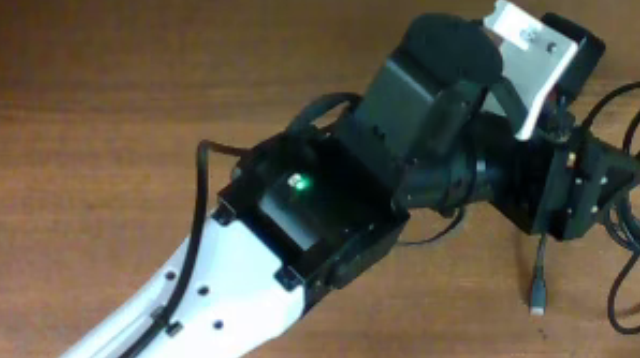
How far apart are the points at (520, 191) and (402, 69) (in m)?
0.15
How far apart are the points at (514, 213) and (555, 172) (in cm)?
4.5
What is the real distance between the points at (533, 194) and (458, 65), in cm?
12.6
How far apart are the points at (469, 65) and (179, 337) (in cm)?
19.8
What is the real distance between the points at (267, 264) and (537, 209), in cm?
18.7
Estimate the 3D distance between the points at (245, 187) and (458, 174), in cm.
13.6
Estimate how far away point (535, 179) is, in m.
0.60
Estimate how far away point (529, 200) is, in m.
0.60
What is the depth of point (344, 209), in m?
0.51
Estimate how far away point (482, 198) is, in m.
0.60
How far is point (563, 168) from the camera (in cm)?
59.3
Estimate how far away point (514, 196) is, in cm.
61.7
